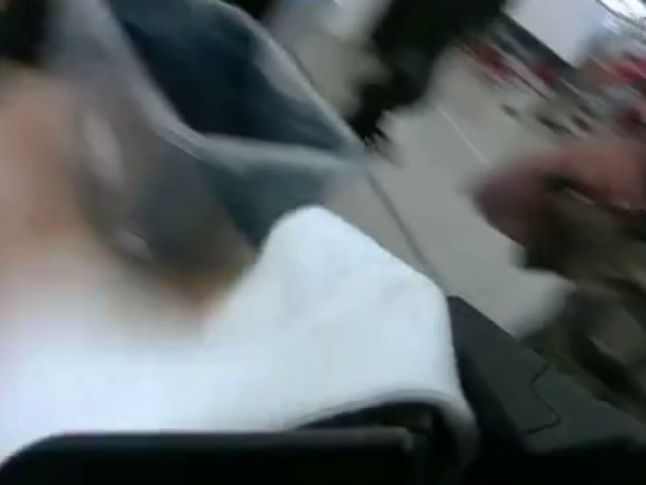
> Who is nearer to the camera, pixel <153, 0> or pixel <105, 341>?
pixel <105, 341>
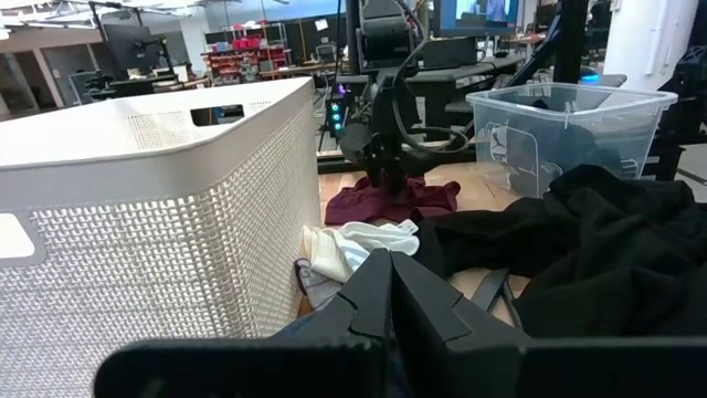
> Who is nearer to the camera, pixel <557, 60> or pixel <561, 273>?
pixel <561, 273>
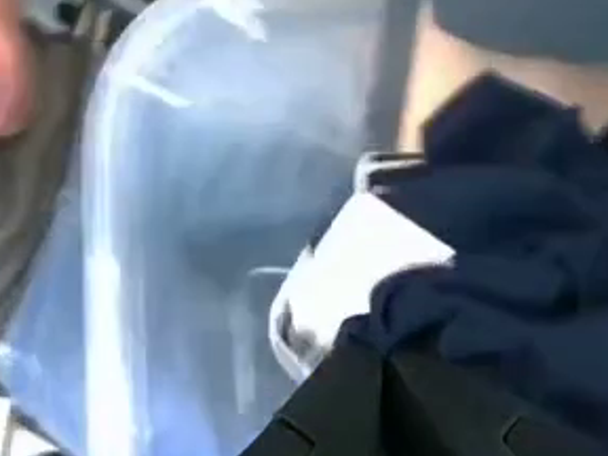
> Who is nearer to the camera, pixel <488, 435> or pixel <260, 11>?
pixel <488, 435>
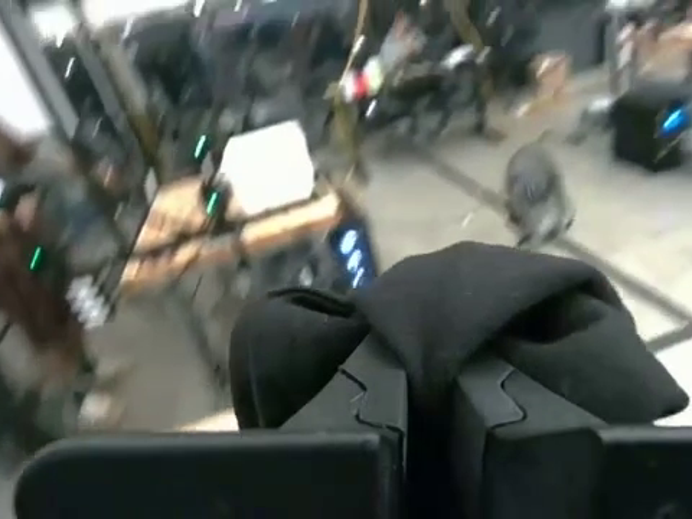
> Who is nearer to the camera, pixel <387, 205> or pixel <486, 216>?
pixel <486, 216>
